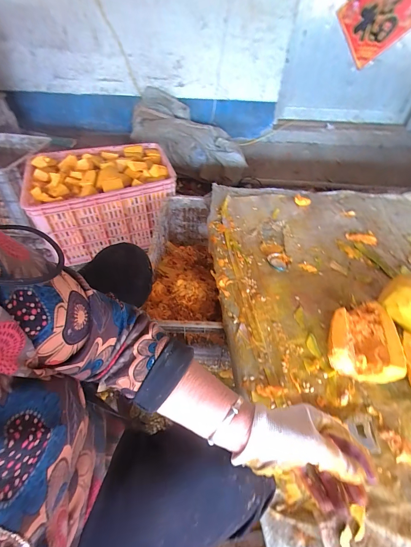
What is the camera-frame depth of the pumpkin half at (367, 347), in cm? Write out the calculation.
Opposite edges: (368, 301), (368, 383)
Actual span across the line of sight ≈ 17.3 cm
Apparent span = 383 - 301 = 82 px
Focal length ≈ 270 px
Distance = focal length * actual span / apparent span = 270 * 17.3 / 82 = 57.0 cm
